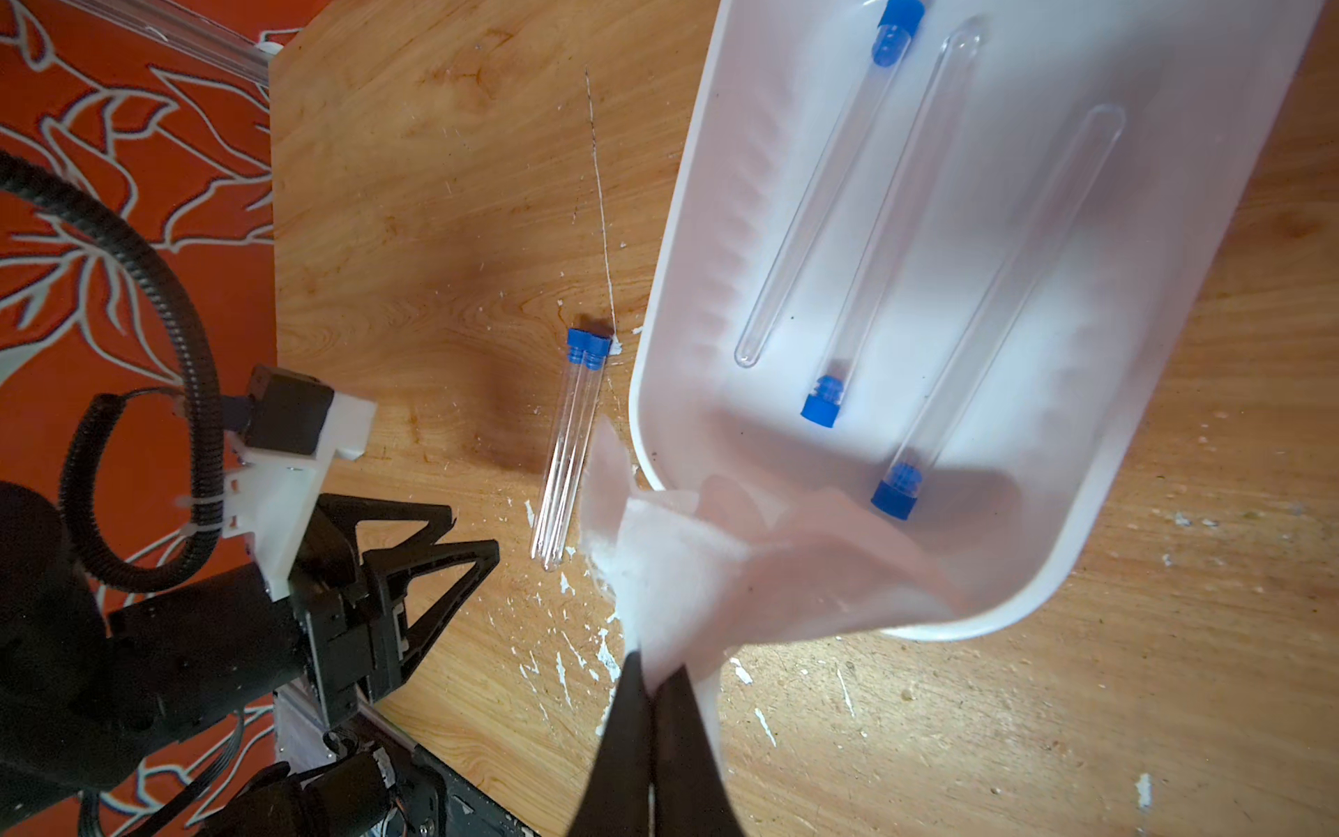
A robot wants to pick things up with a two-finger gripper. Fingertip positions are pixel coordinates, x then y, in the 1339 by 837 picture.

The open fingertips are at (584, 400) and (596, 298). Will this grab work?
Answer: Yes

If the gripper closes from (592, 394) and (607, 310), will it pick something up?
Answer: Yes

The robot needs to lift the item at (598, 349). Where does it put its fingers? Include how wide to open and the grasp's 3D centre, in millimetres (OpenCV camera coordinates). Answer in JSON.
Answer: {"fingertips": [[586, 383], [599, 317]], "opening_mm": 42, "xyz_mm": [-41, -36, 311]}

